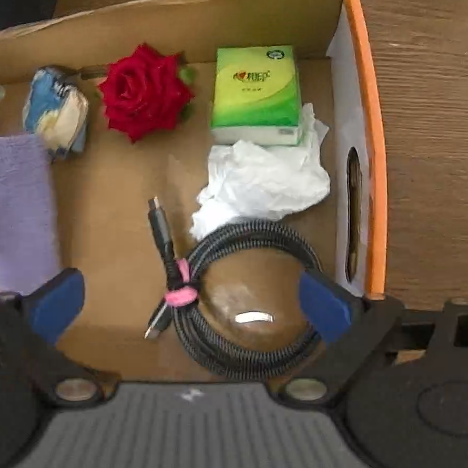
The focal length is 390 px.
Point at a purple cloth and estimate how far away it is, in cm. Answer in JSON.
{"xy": [8, 170], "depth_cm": 21.4}
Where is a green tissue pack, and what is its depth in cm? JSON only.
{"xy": [257, 108], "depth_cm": 21.2}
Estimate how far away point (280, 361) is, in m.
0.20
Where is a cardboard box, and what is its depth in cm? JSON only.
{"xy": [105, 186], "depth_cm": 26.0}
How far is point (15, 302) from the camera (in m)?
0.09
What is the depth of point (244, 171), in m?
0.21
